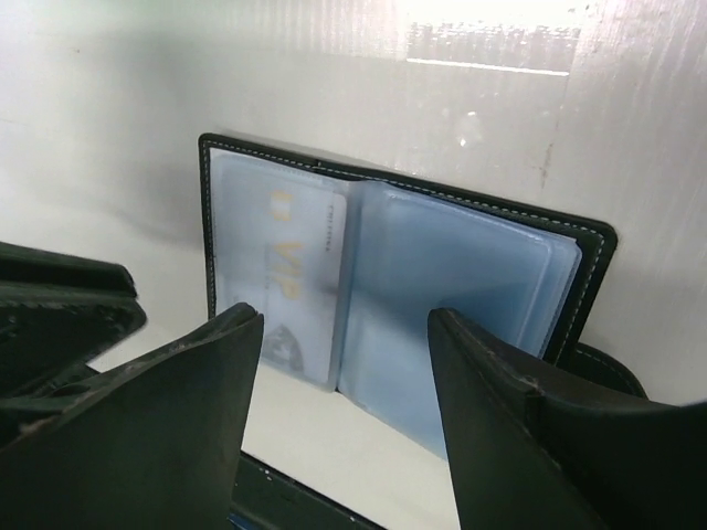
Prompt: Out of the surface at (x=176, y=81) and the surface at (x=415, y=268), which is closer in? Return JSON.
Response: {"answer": "surface at (x=415, y=268)"}

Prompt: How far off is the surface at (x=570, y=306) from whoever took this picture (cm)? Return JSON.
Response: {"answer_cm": 13.5}

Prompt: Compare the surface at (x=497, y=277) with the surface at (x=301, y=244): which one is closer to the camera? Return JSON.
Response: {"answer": "surface at (x=497, y=277)"}

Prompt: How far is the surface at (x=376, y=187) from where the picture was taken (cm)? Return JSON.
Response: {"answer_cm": 15.1}

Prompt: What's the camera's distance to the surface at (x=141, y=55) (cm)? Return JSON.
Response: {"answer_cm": 18.0}

